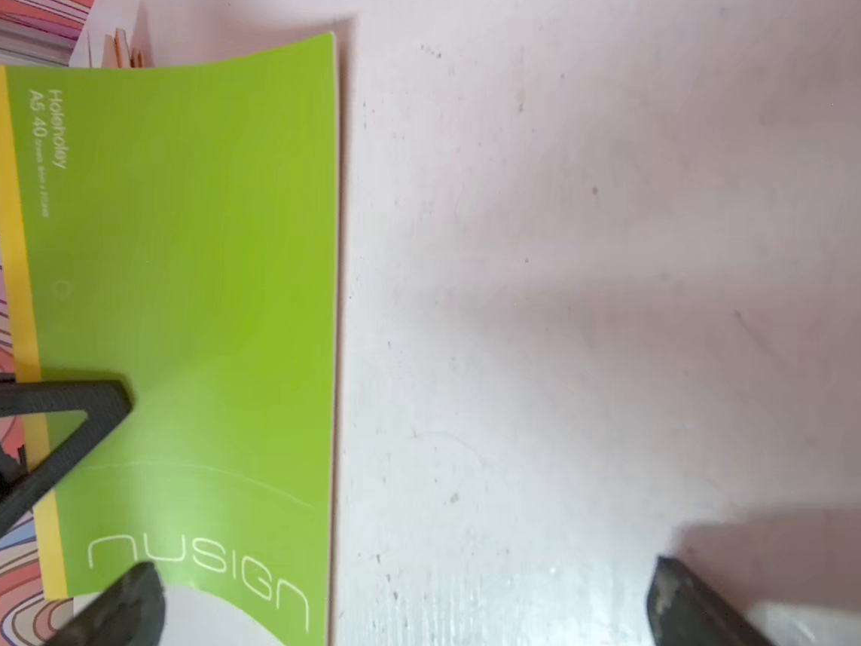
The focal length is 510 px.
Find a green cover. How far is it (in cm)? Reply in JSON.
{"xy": [172, 206], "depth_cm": 21.7}
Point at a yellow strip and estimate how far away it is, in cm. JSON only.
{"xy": [6, 237], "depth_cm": 21.3}
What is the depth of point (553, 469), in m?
0.115
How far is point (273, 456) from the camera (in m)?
0.207
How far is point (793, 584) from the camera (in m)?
0.082
